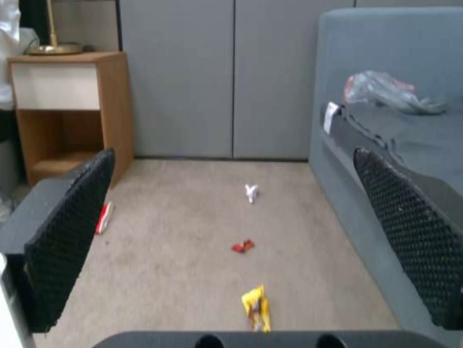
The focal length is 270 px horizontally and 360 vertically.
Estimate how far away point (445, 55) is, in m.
1.135
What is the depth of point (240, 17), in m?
1.342
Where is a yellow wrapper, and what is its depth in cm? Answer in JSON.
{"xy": [254, 300], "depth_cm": 69.6}
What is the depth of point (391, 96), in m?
0.959
